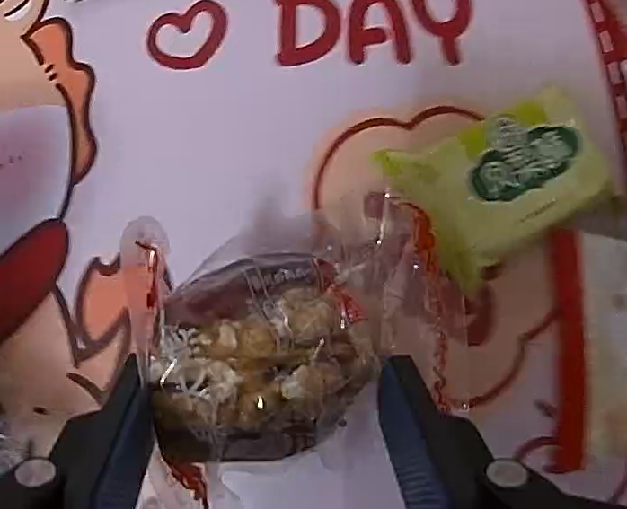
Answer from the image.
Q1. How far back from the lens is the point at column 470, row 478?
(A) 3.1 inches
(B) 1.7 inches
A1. (A) 3.1 inches

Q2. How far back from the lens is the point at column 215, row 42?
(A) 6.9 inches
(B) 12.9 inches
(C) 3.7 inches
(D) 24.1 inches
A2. (A) 6.9 inches

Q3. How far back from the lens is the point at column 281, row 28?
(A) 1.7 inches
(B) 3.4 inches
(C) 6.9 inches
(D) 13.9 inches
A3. (C) 6.9 inches

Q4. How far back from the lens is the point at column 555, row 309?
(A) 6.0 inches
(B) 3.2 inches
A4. (A) 6.0 inches

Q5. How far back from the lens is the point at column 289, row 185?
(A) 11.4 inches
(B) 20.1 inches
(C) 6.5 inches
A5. (C) 6.5 inches

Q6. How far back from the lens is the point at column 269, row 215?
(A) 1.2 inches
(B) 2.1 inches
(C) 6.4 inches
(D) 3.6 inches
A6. (C) 6.4 inches

